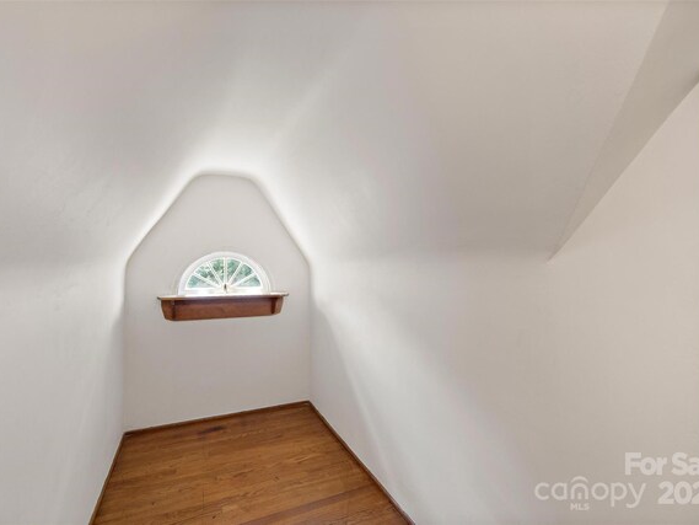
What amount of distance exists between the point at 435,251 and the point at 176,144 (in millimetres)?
1303

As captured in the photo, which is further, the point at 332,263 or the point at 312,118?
the point at 332,263

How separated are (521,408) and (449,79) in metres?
1.14

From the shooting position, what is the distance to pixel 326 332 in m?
2.99

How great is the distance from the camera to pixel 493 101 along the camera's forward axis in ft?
3.00

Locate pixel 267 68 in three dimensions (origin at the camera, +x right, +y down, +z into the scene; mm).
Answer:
(-292, -693, 1208)

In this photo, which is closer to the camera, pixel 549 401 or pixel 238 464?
pixel 549 401

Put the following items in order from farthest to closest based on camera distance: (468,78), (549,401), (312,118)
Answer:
(312,118)
(549,401)
(468,78)

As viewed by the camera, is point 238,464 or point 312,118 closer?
point 312,118

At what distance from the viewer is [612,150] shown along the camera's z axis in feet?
2.73

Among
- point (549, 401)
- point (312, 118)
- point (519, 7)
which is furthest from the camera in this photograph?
point (312, 118)

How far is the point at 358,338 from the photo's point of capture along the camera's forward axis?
94.3 inches

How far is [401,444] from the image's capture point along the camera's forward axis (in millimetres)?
1901

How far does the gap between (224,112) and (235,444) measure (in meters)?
2.41

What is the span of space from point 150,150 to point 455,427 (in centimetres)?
175

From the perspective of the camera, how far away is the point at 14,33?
589mm

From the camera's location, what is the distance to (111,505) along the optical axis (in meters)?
2.00

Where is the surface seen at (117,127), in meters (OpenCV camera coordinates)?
(-0.68, -0.40, 1.00)

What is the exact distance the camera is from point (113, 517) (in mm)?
1918

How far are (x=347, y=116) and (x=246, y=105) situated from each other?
524 mm

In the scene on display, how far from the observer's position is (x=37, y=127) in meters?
0.74

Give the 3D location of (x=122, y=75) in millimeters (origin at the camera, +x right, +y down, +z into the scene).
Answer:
(-562, -463, 849)

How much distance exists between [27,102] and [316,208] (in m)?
1.59
